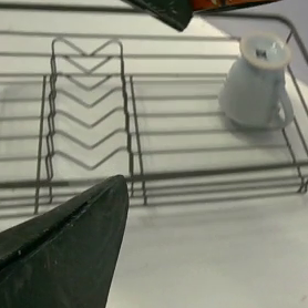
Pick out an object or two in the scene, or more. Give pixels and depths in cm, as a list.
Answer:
- blue-grey cup (254,82): 51.9 cm
- rack (131,119): 58.3 cm

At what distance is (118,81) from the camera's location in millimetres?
627

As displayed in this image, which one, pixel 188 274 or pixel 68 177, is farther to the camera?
pixel 68 177

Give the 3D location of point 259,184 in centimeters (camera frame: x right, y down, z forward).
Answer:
(13.0, 3.8, 53.0)

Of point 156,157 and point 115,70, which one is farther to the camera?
point 115,70

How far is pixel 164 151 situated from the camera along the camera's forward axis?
21.80 inches

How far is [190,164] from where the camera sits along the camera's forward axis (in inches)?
21.39

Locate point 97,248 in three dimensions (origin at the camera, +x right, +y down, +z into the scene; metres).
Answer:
(-0.015, 0.025, 0.124)

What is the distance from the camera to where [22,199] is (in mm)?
506

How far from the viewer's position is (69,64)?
64.2cm

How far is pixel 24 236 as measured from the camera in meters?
0.099

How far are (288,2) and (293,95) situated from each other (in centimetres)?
13.7

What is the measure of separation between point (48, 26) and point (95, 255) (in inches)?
24.64

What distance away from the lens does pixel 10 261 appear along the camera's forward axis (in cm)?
8.4

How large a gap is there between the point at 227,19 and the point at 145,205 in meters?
0.358

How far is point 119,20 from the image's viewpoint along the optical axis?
715 mm

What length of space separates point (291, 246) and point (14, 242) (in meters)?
0.437

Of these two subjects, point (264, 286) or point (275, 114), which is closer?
point (264, 286)
